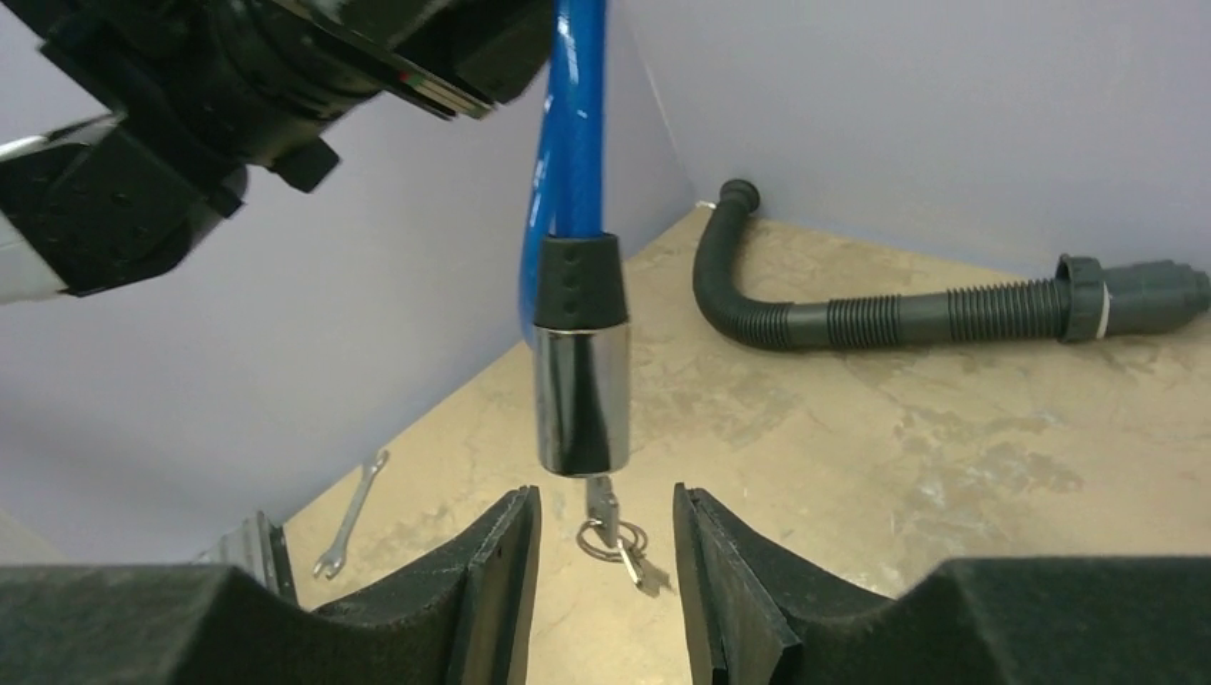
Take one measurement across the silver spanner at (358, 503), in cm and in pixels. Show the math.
Actual span ≈ 16.2 cm
Endpoints: (324, 576), (384, 450)
Span in pixels = √((384 - 324)² + (576 - 450)²) = 140 px
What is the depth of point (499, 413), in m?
0.733
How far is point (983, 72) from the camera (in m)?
0.489
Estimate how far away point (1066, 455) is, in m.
0.423
